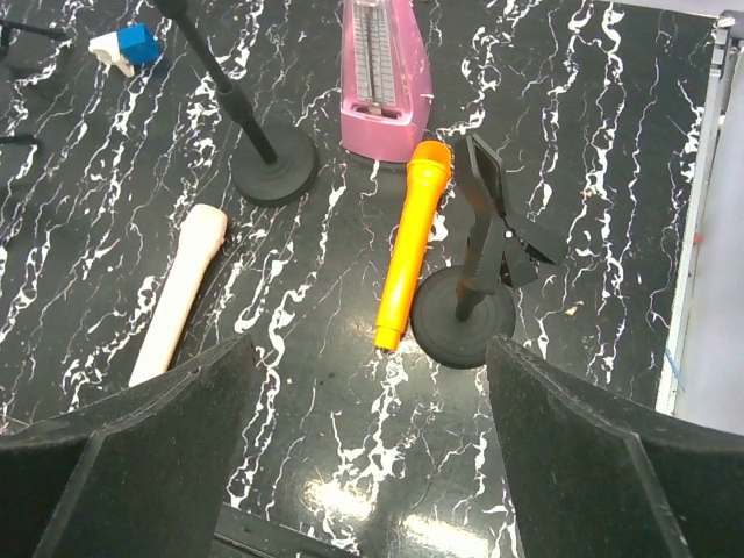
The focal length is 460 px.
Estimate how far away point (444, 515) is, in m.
0.441
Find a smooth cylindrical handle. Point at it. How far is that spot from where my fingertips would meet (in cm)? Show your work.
Where the fingertips would meet: pixel (368, 344), depth ≈ 14.9 cm
Smooth cylindrical handle: pixel (430, 167), depth ≈ 48.9 cm
Forward = object depth − fingertip depth = 48.9 − 14.9 = 34.0 cm
Right of the fingertips ≈ 6.4 cm
Down from the fingertips ≈ -14.4 cm
Distance = √(forward² + right² + down²) = √(34.0² + 6.4² + (-14.4)²) = 37.5 cm
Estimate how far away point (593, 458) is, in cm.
7.7
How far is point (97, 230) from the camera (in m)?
0.567
